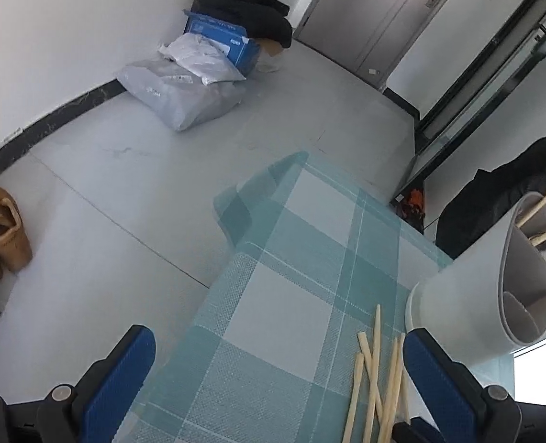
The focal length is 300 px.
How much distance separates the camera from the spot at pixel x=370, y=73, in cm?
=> 214.0 cm
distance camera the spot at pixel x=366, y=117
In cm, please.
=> 168.1 cm
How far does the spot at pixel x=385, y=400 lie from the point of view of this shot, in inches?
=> 7.9 in
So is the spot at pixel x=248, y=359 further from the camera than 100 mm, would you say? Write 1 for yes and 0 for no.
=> 1
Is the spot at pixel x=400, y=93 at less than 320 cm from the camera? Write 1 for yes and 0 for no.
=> 1
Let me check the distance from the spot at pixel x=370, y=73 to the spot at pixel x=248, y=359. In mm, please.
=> 2506 mm
